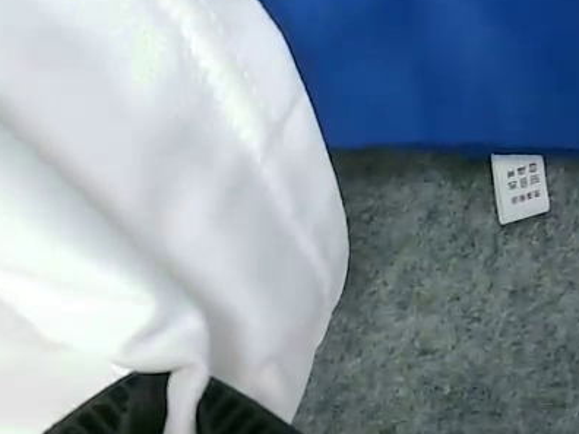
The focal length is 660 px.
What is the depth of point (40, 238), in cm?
13.8
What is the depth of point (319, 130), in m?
0.149
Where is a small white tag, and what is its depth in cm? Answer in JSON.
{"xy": [521, 187], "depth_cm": 17.6}
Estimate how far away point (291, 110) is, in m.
0.145
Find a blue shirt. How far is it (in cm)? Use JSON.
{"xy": [489, 44], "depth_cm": 15.2}
